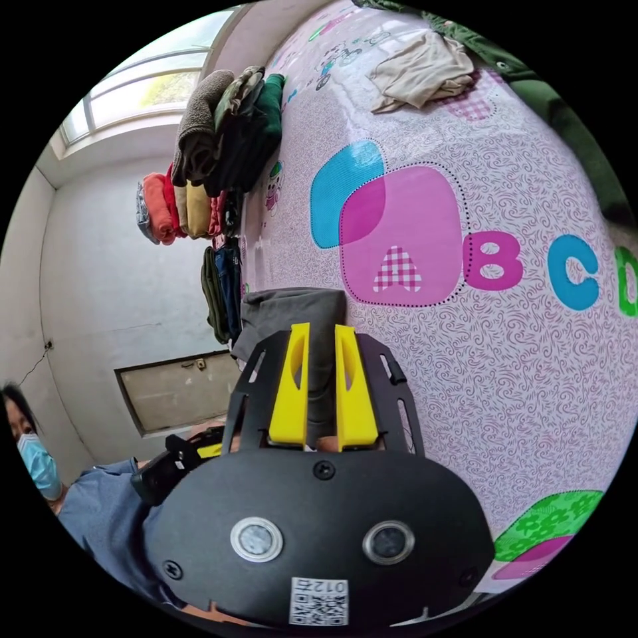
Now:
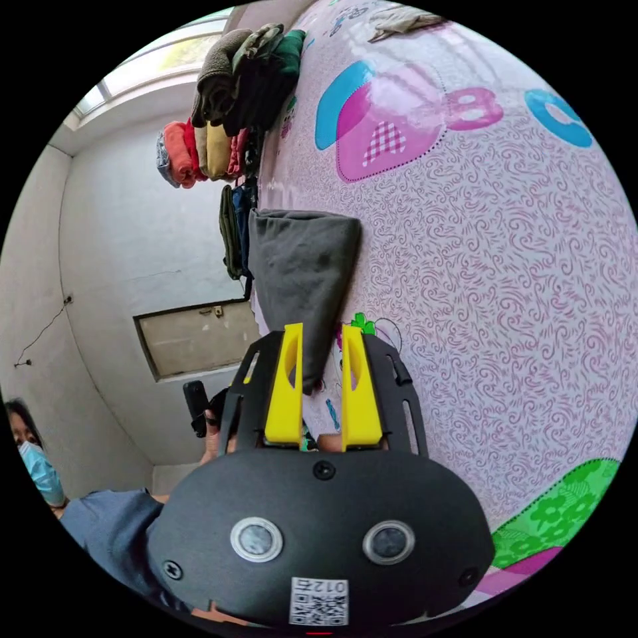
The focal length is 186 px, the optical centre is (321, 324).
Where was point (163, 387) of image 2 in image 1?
[148, 441]
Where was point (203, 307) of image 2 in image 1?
[185, 360]
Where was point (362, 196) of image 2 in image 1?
[372, 320]
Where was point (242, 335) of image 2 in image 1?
[227, 387]
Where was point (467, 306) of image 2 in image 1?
[460, 426]
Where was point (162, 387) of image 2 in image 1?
[148, 441]
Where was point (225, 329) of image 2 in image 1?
[209, 382]
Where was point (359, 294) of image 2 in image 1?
hidden
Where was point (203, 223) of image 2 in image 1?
[182, 275]
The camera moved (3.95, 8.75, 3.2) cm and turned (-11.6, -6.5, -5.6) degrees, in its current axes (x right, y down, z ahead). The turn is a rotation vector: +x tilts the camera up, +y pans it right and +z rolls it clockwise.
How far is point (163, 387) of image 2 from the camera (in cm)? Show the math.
Same point in image 1: (148, 441)
Lens distortion: too large to triangulate
Estimated depth: about 190.5 cm
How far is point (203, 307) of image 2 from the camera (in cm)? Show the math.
Same point in image 1: (185, 360)
Lens distortion: too large to triangulate
Estimated depth: about 199.2 cm
